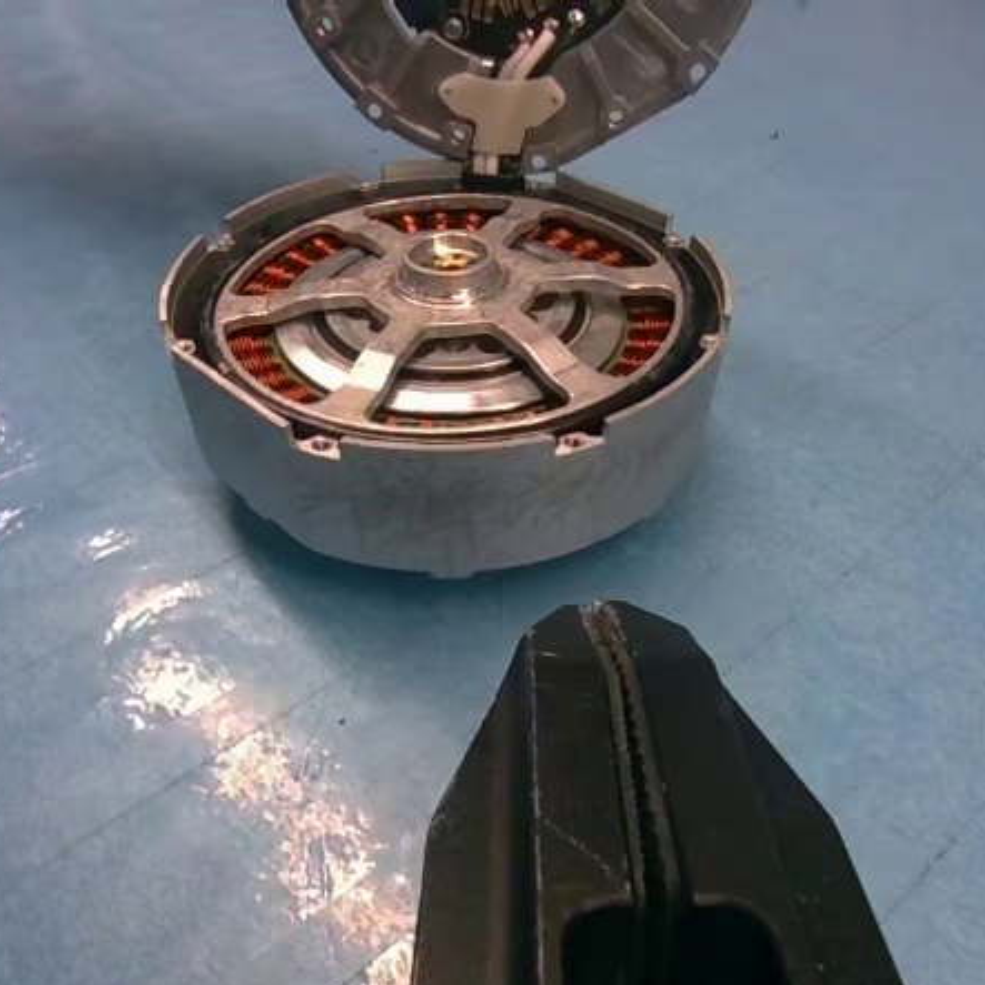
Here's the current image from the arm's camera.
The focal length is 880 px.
What's the actual width across the round silver-grey motor housing at (450, 379) (centimetres)? Leave out the unit.
9.0
Pick the farther one: the lid at (505, 87) or the round silver-grey motor housing at (450, 379).
lid
